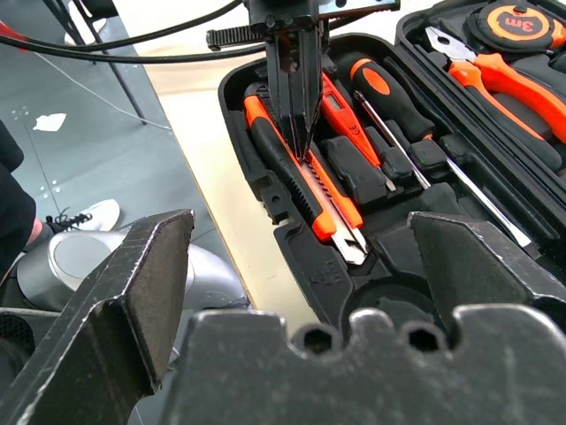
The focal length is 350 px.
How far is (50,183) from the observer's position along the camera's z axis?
4.008 feet

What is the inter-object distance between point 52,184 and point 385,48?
1.292 metres

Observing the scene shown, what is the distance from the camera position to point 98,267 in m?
0.065

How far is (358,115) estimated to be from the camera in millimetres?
247

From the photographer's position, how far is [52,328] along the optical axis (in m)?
0.055

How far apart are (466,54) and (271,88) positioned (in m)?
0.158

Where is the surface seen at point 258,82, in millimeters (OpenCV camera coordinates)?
(-15, -94, 259)

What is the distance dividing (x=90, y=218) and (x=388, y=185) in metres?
1.084

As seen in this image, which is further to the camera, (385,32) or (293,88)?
(385,32)

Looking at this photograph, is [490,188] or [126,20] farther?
[126,20]

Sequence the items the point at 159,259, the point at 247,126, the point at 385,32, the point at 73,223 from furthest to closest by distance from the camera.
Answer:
the point at 73,223
the point at 385,32
the point at 247,126
the point at 159,259

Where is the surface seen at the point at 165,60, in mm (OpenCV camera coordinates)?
(-97, -127, 299)

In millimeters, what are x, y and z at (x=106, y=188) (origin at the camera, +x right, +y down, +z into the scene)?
(-586, -74, 1187)

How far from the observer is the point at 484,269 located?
0.069 metres

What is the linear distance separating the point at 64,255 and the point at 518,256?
36.9 cm

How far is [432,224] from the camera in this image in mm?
91

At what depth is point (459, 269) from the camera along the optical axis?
0.257 ft

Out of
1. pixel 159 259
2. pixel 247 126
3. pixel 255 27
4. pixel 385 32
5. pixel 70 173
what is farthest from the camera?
pixel 70 173

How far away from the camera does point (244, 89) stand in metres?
0.260

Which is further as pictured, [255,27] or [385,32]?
[385,32]

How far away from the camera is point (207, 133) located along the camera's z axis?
0.261 meters

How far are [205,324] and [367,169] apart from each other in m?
0.177

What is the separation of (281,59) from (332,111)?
0.176ft
